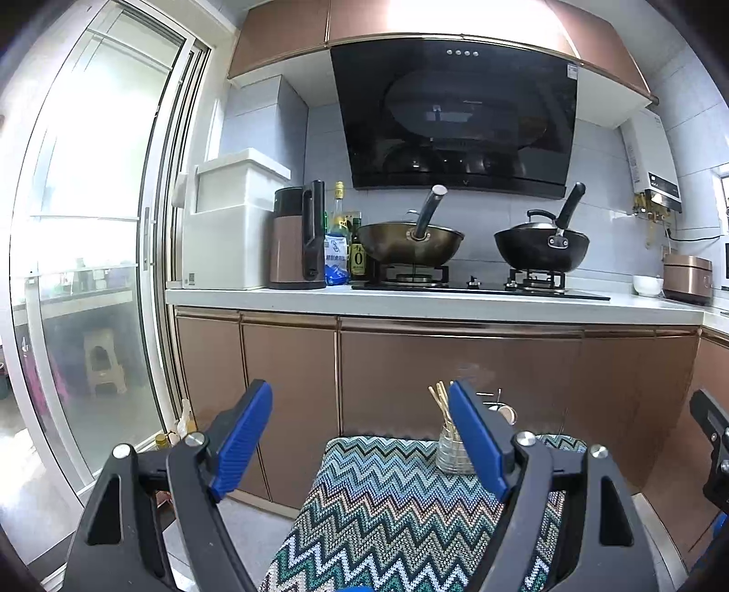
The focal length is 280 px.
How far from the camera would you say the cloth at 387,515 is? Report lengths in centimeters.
I'd say 37.5 cm.

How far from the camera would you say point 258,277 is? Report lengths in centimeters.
I'd say 68.5 cm.

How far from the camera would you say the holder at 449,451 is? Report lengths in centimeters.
I'd say 46.1 cm.

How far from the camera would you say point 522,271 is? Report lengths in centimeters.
I'd say 76.3 cm.

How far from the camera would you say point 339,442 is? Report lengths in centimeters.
I'd say 59.0 cm.

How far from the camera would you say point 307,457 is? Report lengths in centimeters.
I'd say 68.5 cm.

